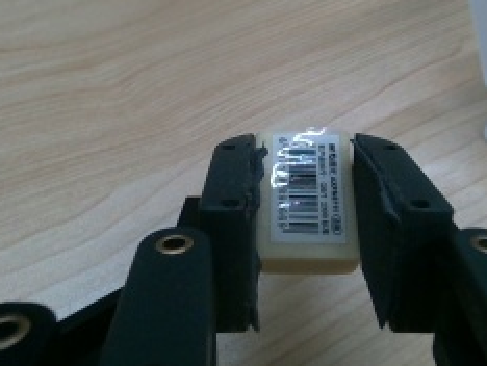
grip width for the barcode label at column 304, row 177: 1.4 centimeters
